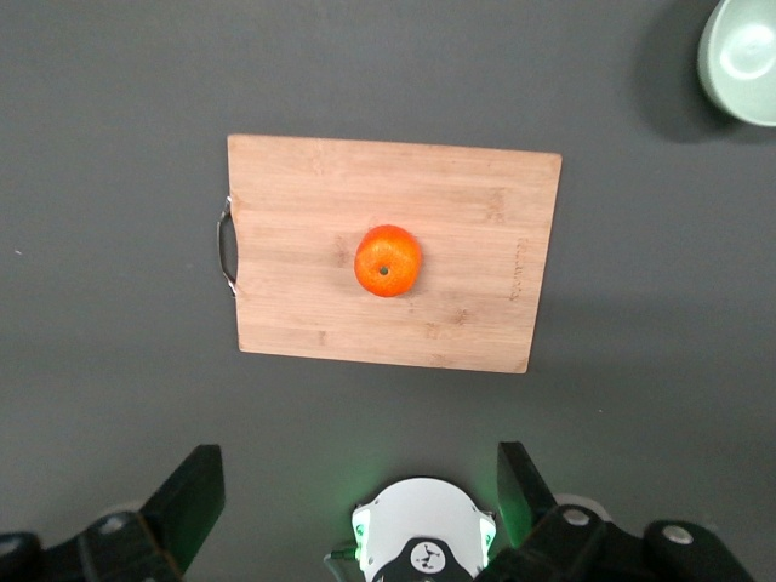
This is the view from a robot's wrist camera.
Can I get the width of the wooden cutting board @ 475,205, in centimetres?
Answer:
approx. 32.2 cm
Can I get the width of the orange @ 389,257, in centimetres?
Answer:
approx. 6.1 cm
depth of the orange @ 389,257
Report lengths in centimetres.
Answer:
approx. 43.8 cm
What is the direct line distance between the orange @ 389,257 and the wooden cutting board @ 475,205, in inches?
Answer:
approx. 4.2 in
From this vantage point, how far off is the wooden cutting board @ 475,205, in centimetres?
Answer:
approx. 47.2 cm
